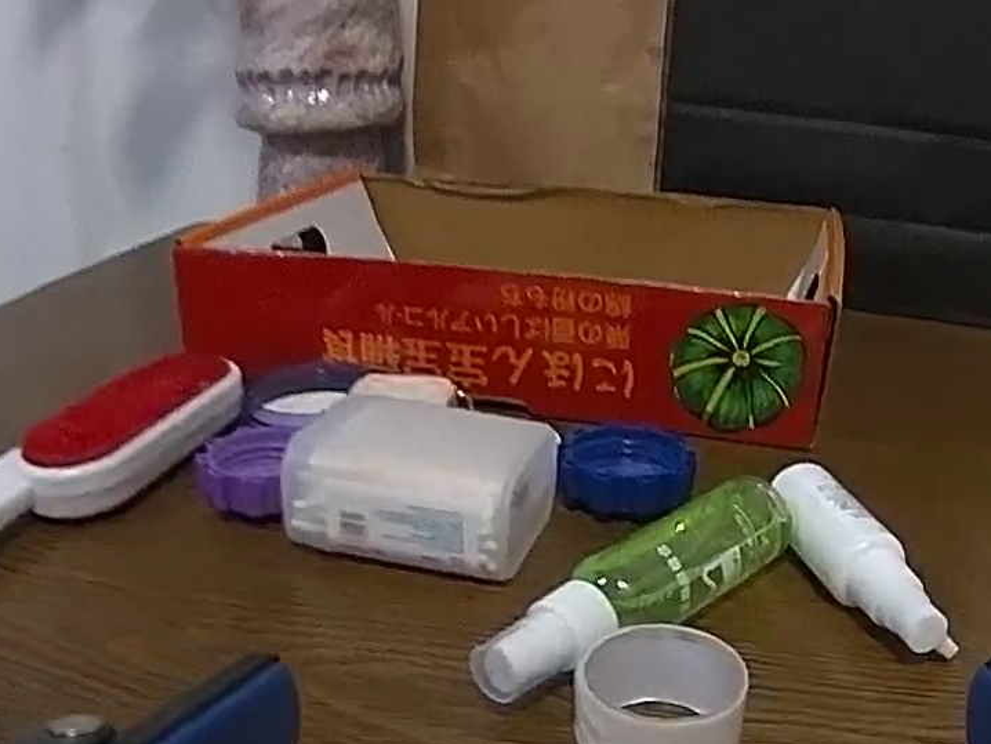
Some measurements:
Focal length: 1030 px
Prompt: In a top-to-bottom list of what's in the photo, would the tape roll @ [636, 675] be placed after the white bottle @ [844, 544]?
Response: yes

Prompt: If the tape roll were turned to face the white bottle @ [844, 544], would it be facing to the left or right in the photo?
Response: right

Prompt: Splitting the image with a vertical line between the white bottle @ [844, 544] and the tape roll, is the tape roll in the left or right part?
Response: left

